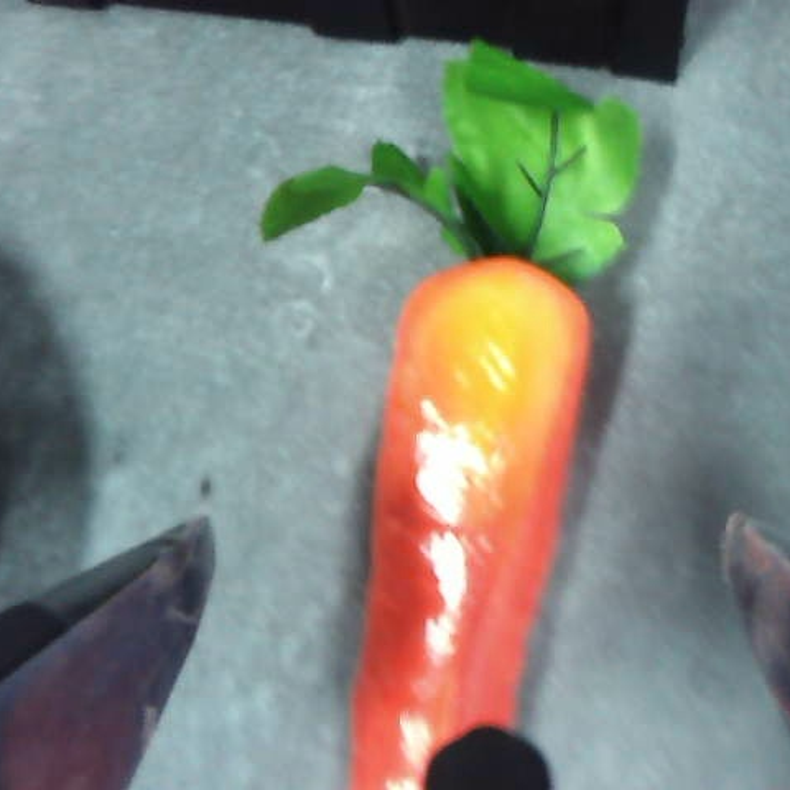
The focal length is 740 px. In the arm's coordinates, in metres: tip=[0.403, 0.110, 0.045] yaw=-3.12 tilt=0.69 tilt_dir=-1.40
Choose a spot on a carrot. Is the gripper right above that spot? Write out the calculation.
Carrot: at (492, 329)
Spot straight below the gripper: (475, 535)
Gap right in the picture ≈ 0.005 m
Gap up in the picture ≈ 0.036 m
Picture right, in the arm's axes = (cos(yaw), sin(yaw)) = (cos(-3.12), sin(-3.12)) = (-1.000, -0.022)
Picture up, in the arm's axes = (-sin(yaw), cos(yaw)) = (0.022, -1.000)
Move = gap right × picture right + gap up × picture up = 0.005 × (-1.000, -0.022) + 0.036 × (0.022, -1.000) = (-0.004, -0.036) m
Target = tip + move = (0.403, 0.110) + (-0.004, -0.036) = (0.399, 0.074) m
Distance to move = √((-0.004)² + (-0.036)²) = 0.036 m
Lined up (within 0.02 m)? 0.036 ≥ 0.02, so no
